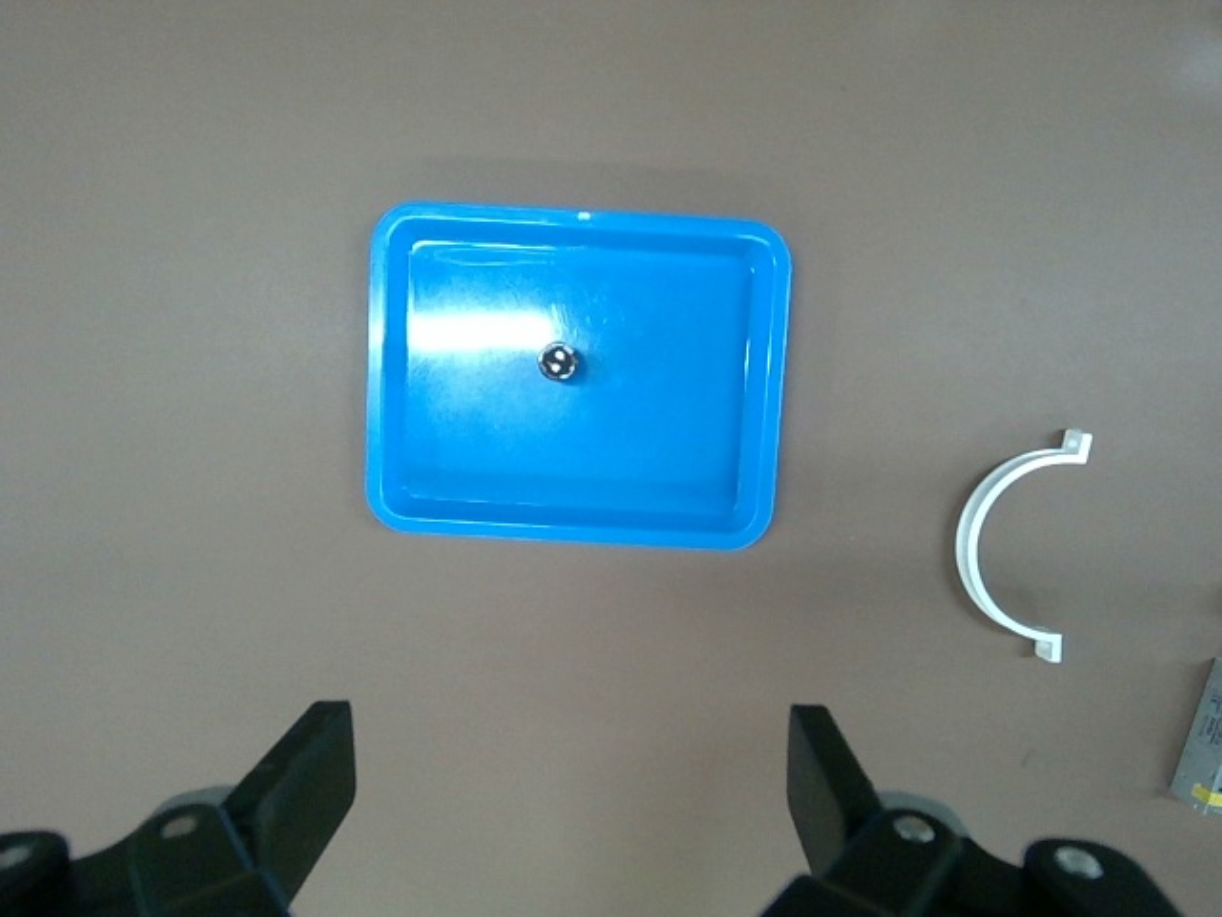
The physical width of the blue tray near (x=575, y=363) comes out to thirty-three centimetres.
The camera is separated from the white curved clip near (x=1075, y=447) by sixty-one centimetres.
